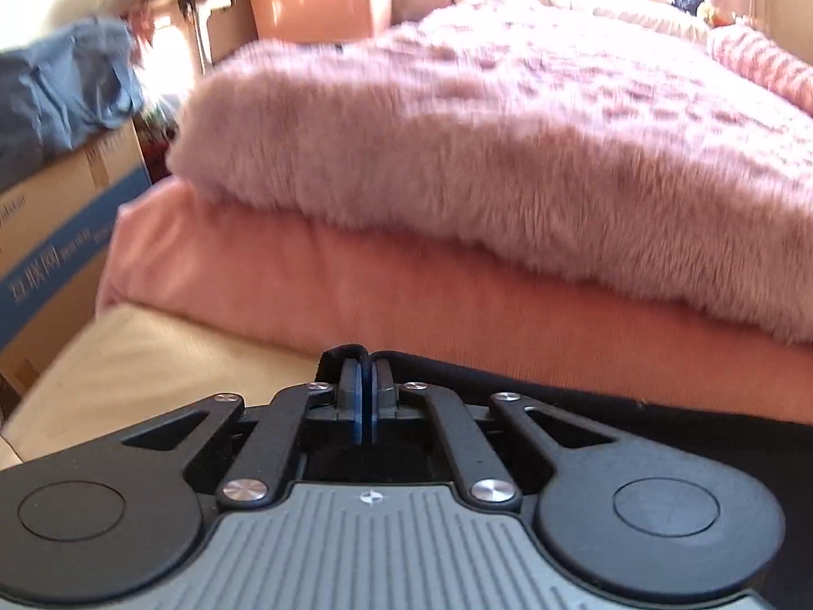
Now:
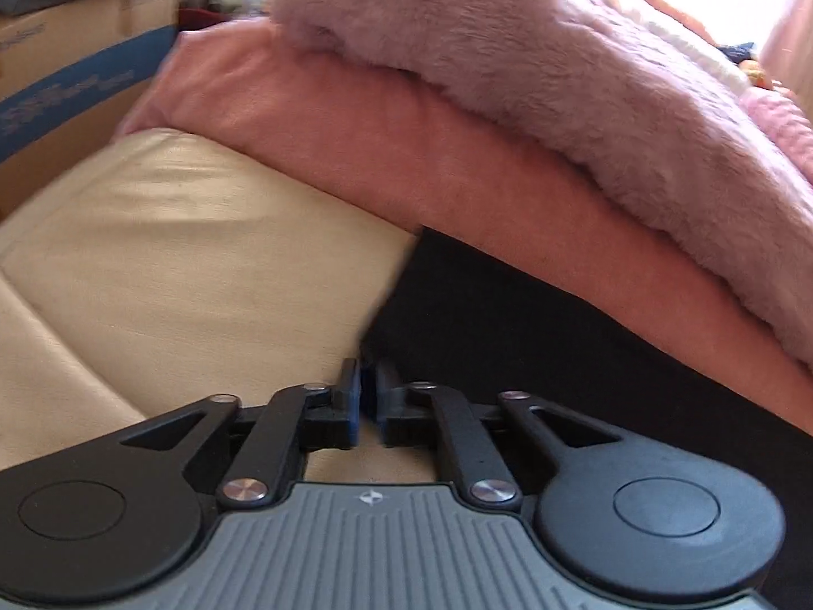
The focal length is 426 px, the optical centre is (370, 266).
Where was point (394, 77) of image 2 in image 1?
[287, 213]
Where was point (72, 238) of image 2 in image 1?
[59, 425]
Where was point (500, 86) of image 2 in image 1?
[368, 198]
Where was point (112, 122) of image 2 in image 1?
hidden
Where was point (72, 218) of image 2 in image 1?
[57, 408]
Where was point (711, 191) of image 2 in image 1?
[622, 221]
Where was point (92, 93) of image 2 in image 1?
[88, 247]
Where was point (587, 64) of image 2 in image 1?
[441, 145]
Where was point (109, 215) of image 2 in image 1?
[82, 402]
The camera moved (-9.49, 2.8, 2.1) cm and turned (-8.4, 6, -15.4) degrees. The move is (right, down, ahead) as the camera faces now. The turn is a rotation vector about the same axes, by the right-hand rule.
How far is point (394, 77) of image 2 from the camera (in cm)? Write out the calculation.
Same point in image 1: (287, 213)
Lens distortion: too large to triangulate
Estimated depth: about 28.5 cm
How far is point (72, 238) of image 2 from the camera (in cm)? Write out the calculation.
Same point in image 1: (59, 425)
Lens distortion: too large to triangulate
Estimated depth: about 17.5 cm
